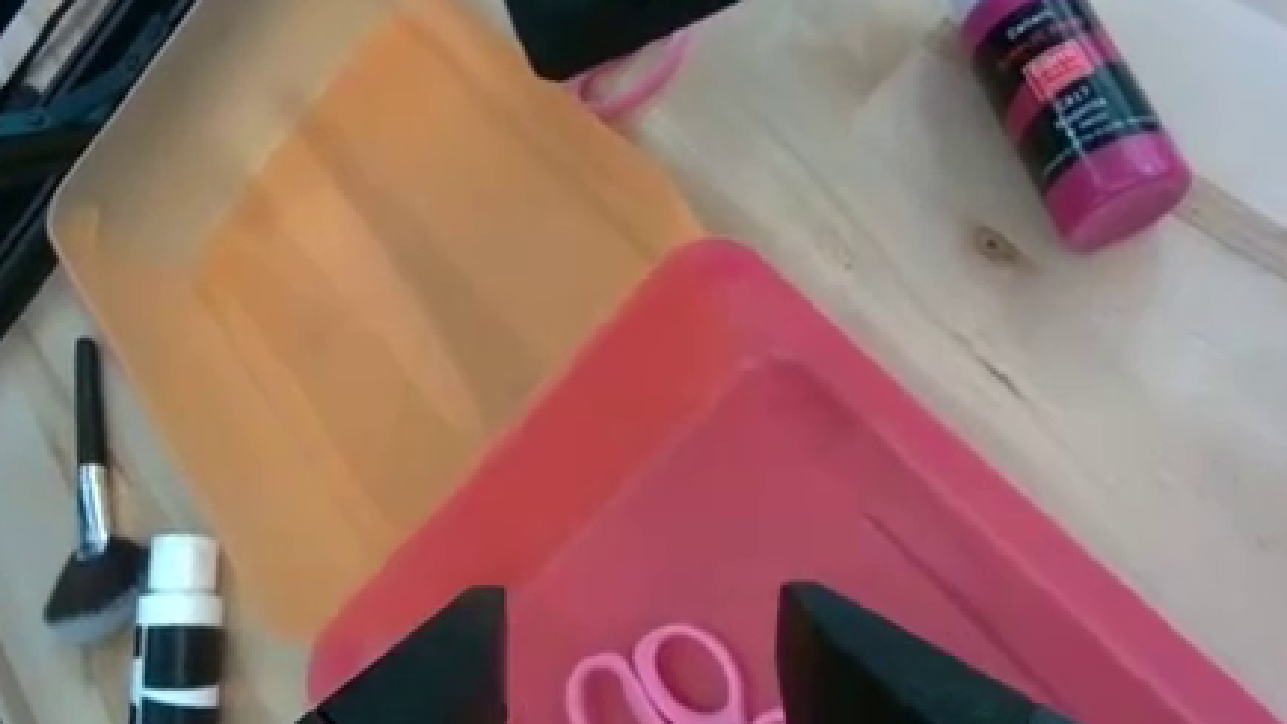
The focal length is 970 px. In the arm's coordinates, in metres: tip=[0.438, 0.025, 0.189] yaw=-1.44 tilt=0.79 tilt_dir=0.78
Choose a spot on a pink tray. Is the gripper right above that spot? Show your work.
Pink tray: pixel (929, 586)
Where the gripper would land: (974, 682)
Offset right in the picture ~ -0.009 m
Offset up in the picture ~ 0.027 m
Picture right, in the arm's axes = (cos(yaw), sin(yaw)) = (cos(-1.44), sin(-1.44)) = (0.130, -0.991)
Picture up, in the arm's axes = (-sin(yaw), cos(yaw)) = (0.991, 0.130)
Move = offset right * picture right + offset up * picture up = -0.009 * (0.130, -0.991) + 0.027 * (0.991, 0.130) = (0.026, 0.012) m
New position = tip + move = (0.438, 0.025) + (0.026, 0.012) = (0.464, 0.037) m
Distance to move = sqrt(0.026**2 + 0.012**2) = 0.029 m
Lined up (within 0.02 m)? 0.029 >= 0.02, so no
